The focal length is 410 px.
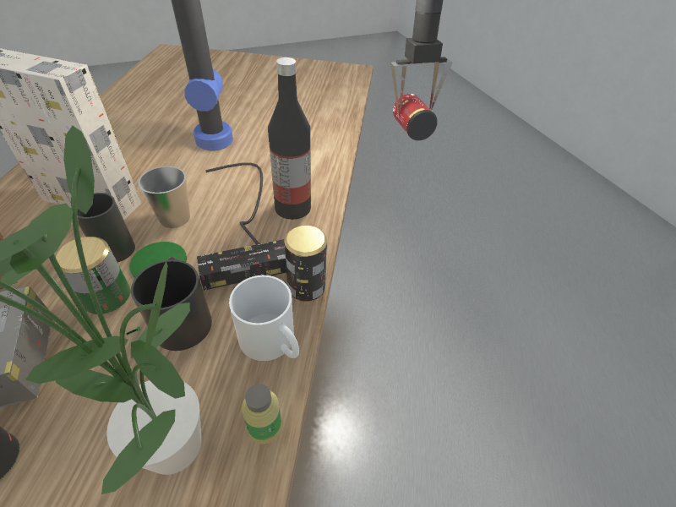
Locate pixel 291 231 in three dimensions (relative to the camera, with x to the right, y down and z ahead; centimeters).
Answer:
(-7.3, -3.4, 63.8)

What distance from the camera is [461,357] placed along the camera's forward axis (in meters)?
1.471

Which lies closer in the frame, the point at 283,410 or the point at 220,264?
the point at 283,410

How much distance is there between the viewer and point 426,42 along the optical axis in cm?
85.1

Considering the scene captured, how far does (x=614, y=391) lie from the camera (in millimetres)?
1408

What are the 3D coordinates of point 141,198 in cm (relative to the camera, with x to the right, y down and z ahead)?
(-41.5, -11.7, 86.3)

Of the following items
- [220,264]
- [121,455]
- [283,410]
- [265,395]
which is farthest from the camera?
[220,264]

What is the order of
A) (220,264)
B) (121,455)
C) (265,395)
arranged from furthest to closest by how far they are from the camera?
(220,264), (265,395), (121,455)

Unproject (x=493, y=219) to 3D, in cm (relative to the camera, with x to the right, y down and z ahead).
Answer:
(75.8, -16.7, 200.0)

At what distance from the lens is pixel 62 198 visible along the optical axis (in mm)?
817

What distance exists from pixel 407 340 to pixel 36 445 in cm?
117.9

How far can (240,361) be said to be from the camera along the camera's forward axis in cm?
61.7

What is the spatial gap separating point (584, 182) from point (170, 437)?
2.439m

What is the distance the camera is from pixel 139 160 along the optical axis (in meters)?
0.953

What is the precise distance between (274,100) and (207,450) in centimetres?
95.4

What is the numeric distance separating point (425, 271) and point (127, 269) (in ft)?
4.150

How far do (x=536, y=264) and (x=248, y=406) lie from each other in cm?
165.6

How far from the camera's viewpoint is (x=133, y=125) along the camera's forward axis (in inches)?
41.62

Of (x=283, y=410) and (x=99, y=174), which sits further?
(x=99, y=174)

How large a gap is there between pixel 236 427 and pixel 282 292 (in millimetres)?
195

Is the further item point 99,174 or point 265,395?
point 99,174

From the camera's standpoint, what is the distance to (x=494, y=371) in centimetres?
144.0

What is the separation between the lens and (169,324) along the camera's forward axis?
410 mm
